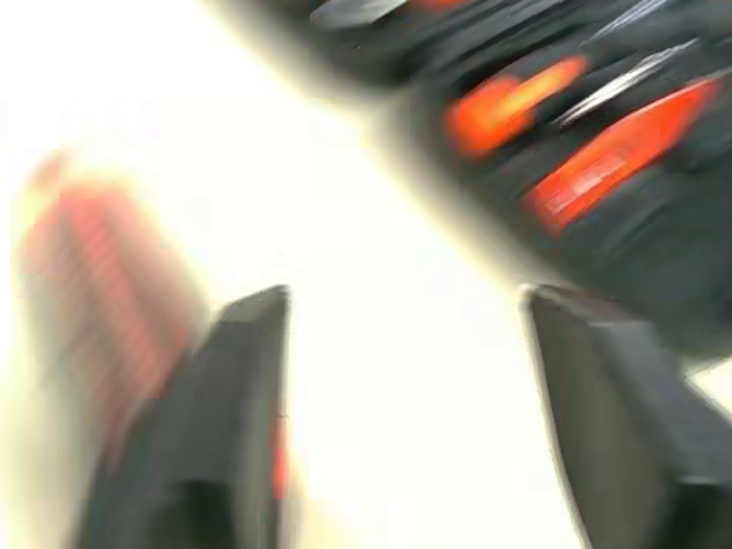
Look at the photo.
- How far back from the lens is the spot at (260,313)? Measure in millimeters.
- Somewhere near 83 mm.
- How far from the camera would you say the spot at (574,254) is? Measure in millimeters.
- About 195 mm.
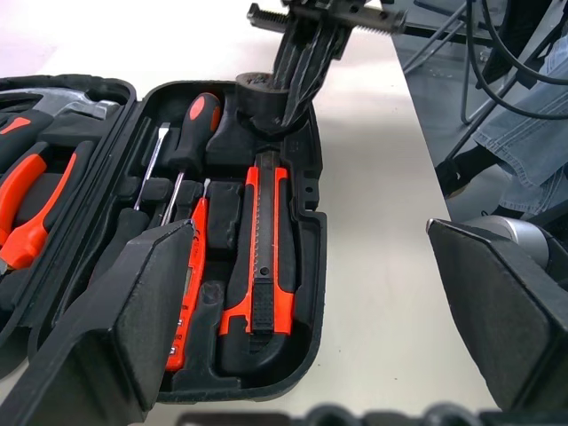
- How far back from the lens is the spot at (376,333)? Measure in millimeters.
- Somewhere near 195 mm.
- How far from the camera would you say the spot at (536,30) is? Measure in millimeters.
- About 1017 mm.
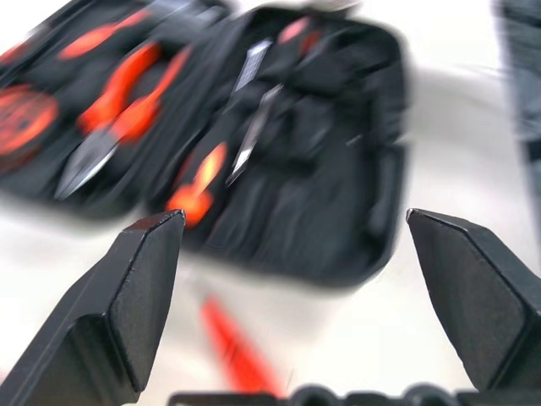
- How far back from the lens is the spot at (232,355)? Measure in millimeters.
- Somewhere near 153 mm.
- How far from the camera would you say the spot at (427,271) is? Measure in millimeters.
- About 91 mm.
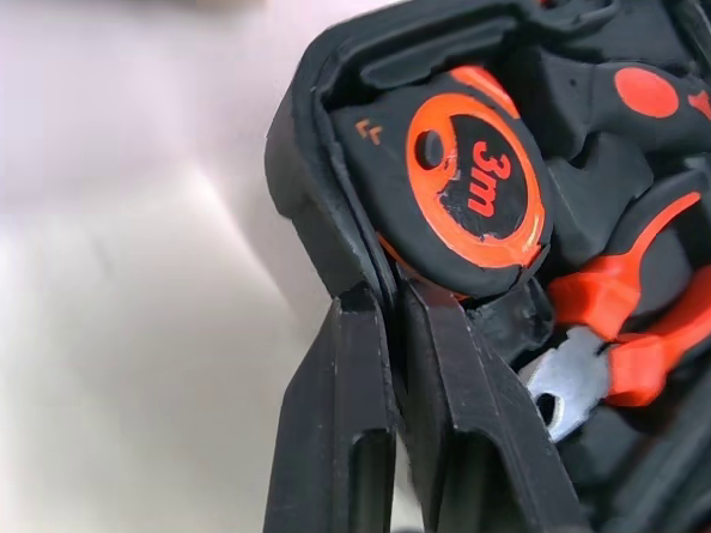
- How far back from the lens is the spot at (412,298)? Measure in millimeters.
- Somewhere near 87 mm.
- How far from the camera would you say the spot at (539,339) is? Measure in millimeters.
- About 118 mm.
